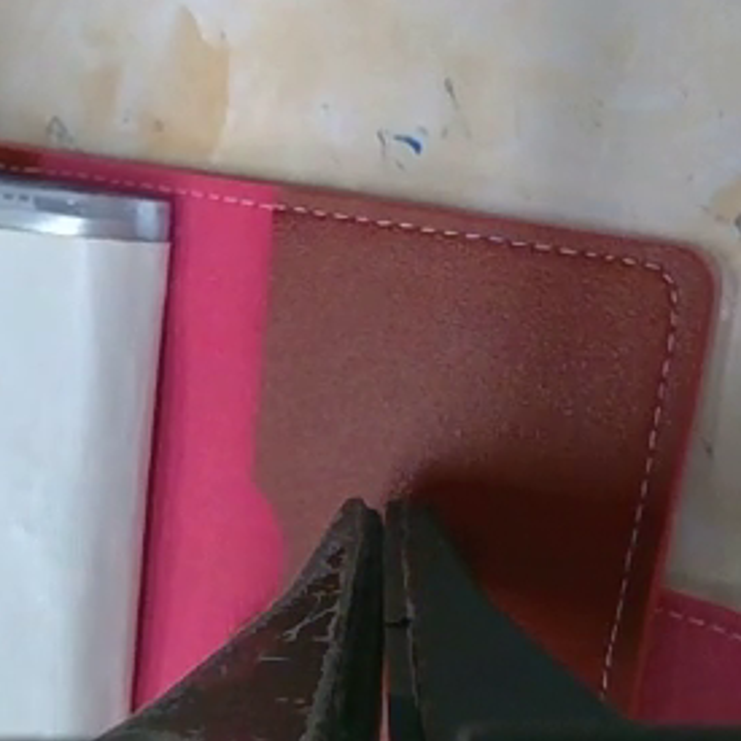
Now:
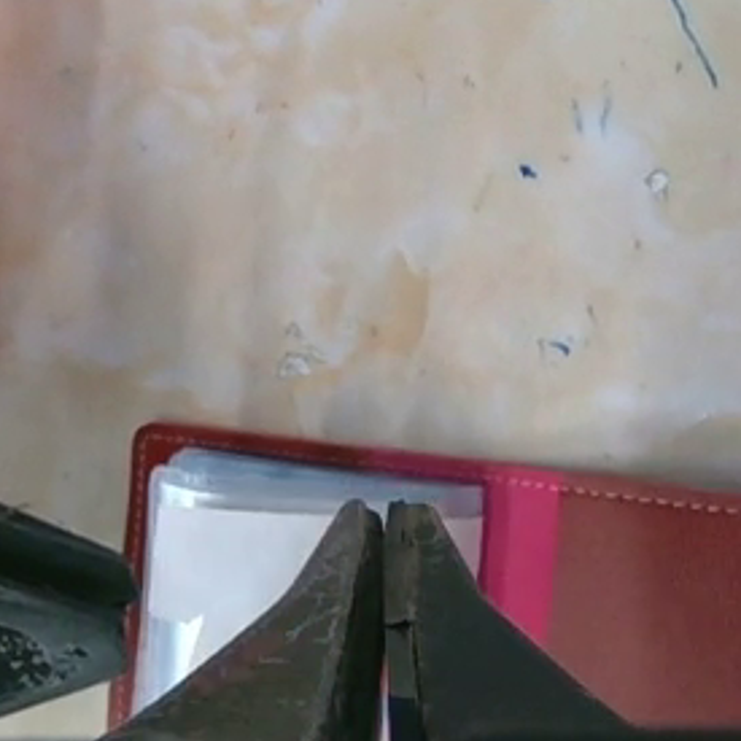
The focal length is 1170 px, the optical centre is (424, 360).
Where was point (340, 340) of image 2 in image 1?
[116, 141]
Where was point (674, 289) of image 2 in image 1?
[569, 51]
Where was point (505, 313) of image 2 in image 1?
[332, 95]
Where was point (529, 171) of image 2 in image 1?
out of view
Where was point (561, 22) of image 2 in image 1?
out of view
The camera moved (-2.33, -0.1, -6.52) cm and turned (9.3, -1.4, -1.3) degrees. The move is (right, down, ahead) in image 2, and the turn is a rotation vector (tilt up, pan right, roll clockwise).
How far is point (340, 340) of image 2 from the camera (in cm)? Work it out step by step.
Match in image 1: (116, 141)
Lens distortion: small
Without the rotation = (116, 141) rotated by (-9.3, 1.4, 1.3) degrees = (154, 328)
Disparity in x = 154 - 340 = -186 px
Pixels from centre = 154 - 424 = -270 px
Depth = (focal length * move right - pixels from centre * move ahead) / disparity = (1170 * (-2.33) - (-270) * (-6.52)) / (-186) = (-2726.1 - 1760.4) / (-186) = -4486.5 / (-186) = 24.1 cm
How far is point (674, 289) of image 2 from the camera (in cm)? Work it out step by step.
Match in image 1: (569, 51)
Lens distortion: small
Without the rotation = (569, 51) rotated by (-9.3, 1.4, 1.3) degrees = (598, 250)
Disparity in x = 598 - 674 = -76 px
Pixels from centre = 598 - 424 = 174 px
Depth = (focal length * move right - pixels from centre * move ahead) / disparity = (1170 * (-2.33) - 174 * (-6.52)) / (-76) = (-2726.1 - (-1134.48)) / (-76) = -1591.62 / (-76) = 20.9 cm
